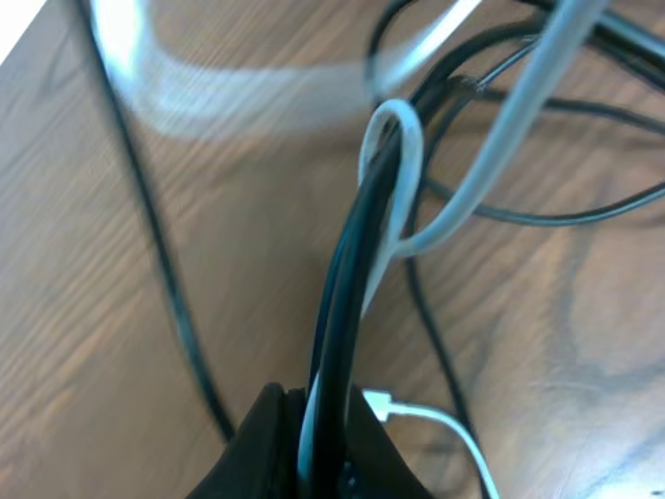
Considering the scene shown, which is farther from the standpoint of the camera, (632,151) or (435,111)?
(435,111)

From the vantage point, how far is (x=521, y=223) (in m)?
0.22

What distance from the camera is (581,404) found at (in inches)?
7.66

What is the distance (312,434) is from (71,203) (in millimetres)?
353

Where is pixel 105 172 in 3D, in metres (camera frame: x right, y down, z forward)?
(-0.178, -0.060, 0.345)

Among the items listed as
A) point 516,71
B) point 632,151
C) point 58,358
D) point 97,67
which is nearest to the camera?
point 632,151

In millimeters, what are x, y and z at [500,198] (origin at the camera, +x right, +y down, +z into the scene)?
(84, -25, 228)

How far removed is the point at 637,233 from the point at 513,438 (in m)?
0.11

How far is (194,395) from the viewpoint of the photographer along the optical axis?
0.27 meters

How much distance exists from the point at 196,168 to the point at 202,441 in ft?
0.58

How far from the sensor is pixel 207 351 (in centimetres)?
26.9

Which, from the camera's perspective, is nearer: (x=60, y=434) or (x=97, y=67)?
(x=60, y=434)

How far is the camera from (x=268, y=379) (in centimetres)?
25.0

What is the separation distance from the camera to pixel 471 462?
0.20 meters

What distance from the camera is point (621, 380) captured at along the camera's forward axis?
191mm

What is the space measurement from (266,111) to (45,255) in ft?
0.71

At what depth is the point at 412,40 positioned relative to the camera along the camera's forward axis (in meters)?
0.27
